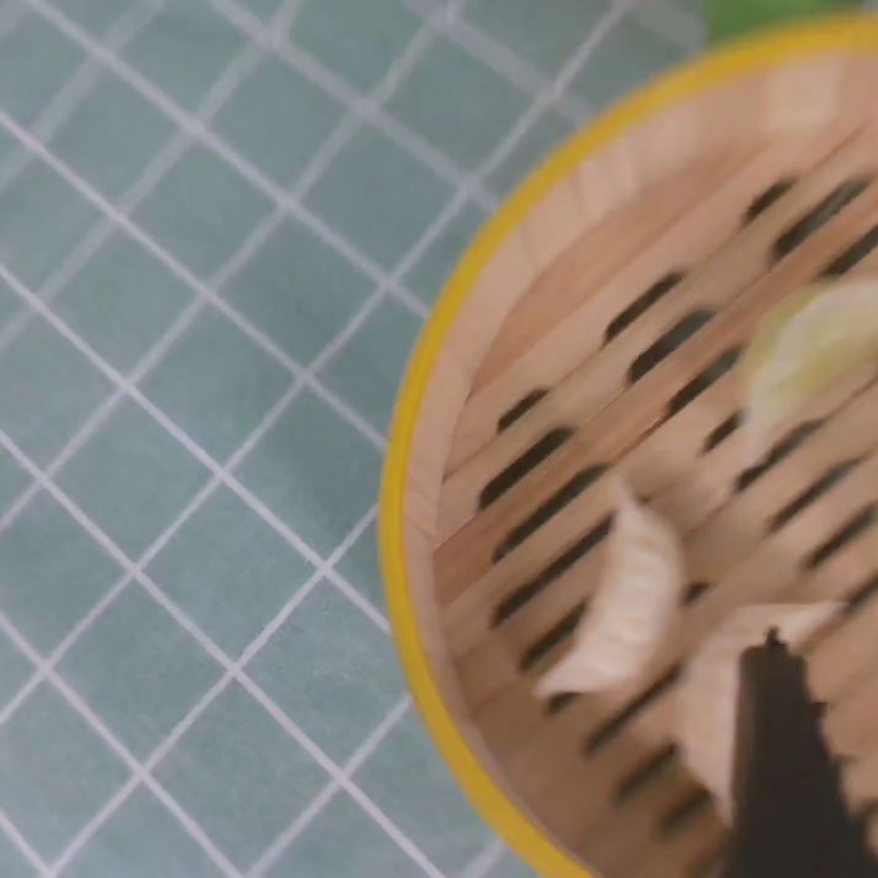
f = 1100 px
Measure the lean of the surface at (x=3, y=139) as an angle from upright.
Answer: 90 deg.
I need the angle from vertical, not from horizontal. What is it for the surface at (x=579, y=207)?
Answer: 14 deg.
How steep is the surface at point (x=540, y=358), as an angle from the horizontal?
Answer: 14 deg.
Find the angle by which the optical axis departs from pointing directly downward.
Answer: 21 deg.
